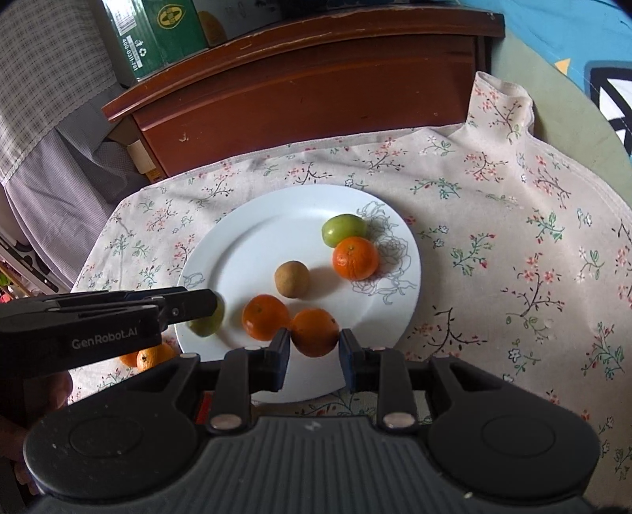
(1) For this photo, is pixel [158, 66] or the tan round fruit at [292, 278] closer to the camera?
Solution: The tan round fruit at [292, 278]
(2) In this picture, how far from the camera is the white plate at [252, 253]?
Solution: About 0.264 m
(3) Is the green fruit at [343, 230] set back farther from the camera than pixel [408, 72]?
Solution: No
